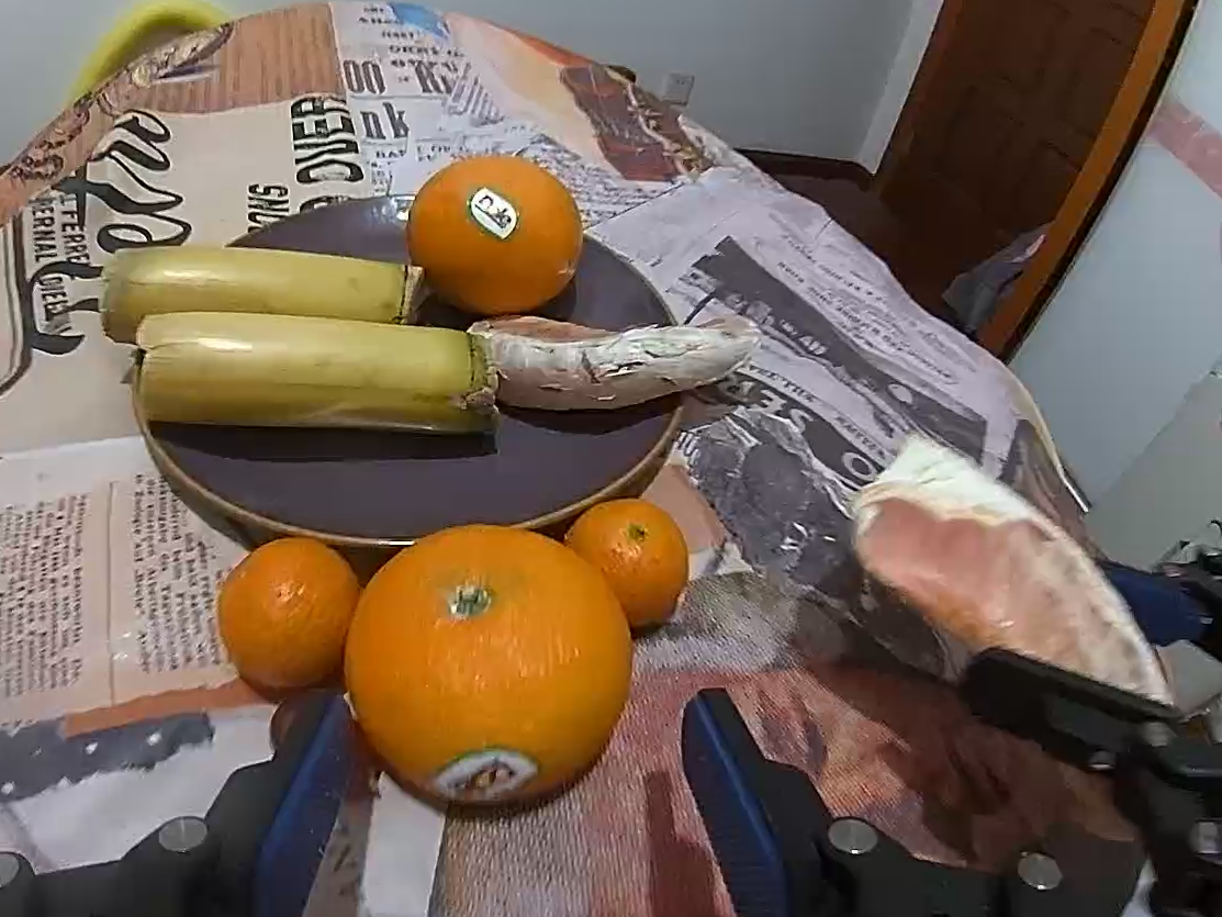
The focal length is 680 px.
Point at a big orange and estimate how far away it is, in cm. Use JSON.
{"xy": [485, 668], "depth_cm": 12.3}
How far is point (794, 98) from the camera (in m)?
1.626
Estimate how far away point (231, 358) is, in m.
0.175
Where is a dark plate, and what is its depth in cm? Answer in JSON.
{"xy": [339, 484], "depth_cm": 19.3}
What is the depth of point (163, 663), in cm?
15.4
